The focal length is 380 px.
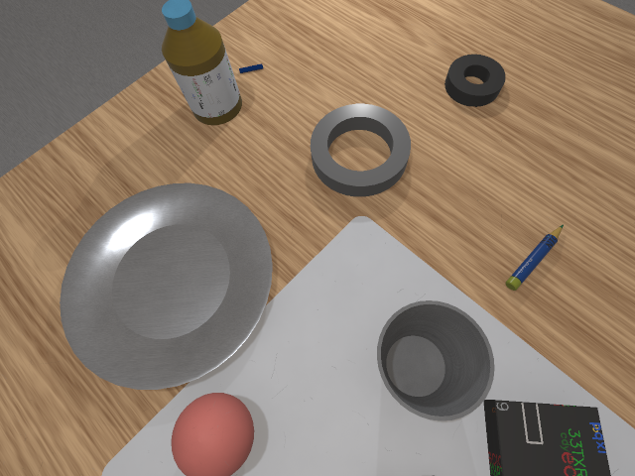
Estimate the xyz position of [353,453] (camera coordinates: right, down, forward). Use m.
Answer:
(0.032, 0.191, 0.334)

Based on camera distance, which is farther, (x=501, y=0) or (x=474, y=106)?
(x=501, y=0)

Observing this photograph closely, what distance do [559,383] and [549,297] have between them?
0.268ft

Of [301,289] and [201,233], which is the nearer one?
[301,289]

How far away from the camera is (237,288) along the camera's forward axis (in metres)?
0.391

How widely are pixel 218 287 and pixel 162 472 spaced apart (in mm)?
172

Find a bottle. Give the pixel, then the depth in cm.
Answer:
(199,64), 40.1 cm

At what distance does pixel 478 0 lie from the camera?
0.551 metres

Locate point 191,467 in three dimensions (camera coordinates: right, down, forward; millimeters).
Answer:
(-95, 173, 284)

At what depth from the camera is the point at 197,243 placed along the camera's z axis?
1.370 ft

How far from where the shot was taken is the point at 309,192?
1.445 feet

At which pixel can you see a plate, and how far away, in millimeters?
(166, 286), 400 millimeters

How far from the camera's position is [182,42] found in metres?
0.389

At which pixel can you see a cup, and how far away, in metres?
(436, 360), 0.357 metres

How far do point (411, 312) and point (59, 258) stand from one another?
388 mm

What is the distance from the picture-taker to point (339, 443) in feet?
1.108

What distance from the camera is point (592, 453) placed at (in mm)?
300

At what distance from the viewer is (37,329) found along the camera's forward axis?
394 mm

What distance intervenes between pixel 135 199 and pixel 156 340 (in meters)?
0.163

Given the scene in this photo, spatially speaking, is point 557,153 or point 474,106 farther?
point 474,106
